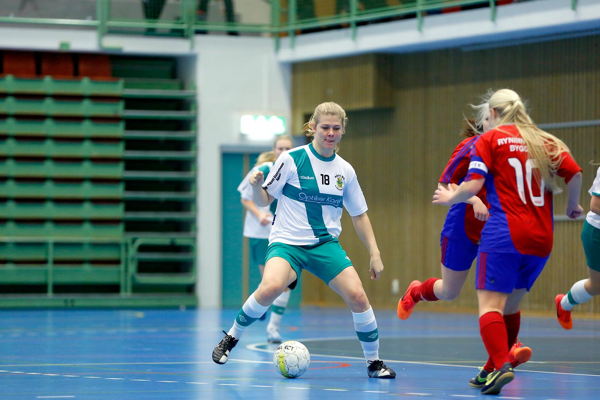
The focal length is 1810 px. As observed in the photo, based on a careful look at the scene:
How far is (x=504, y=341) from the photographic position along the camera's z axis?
11.0 meters

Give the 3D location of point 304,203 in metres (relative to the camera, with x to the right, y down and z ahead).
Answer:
(0.04, 0.03, 13.22)

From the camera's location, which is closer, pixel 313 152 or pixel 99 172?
pixel 313 152

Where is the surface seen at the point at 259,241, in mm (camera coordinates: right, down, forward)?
(-465, 475, 20671)

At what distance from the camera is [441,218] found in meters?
32.6

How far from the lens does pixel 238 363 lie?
15.1 metres

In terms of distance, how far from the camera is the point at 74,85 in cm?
3426

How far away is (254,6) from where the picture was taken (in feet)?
117

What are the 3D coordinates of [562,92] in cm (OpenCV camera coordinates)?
(426, -174, 2948)

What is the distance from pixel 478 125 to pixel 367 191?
2199 centimetres

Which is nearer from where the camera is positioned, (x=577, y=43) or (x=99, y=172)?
(x=577, y=43)

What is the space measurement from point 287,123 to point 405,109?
300 cm

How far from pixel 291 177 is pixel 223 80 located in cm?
2216

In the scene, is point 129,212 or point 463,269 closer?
point 463,269

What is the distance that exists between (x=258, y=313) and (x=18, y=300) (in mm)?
20518

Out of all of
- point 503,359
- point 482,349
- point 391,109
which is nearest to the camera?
point 503,359

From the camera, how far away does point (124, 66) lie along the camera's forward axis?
118 feet

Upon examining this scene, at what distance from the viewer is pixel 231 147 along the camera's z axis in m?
35.3

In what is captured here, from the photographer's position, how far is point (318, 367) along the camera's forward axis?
1450 centimetres

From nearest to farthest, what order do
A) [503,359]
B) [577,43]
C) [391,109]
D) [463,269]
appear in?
1. [503,359]
2. [463,269]
3. [577,43]
4. [391,109]

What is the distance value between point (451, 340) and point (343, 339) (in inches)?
48.2

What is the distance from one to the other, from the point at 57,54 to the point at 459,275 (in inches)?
891

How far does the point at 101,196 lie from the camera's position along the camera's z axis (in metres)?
34.4
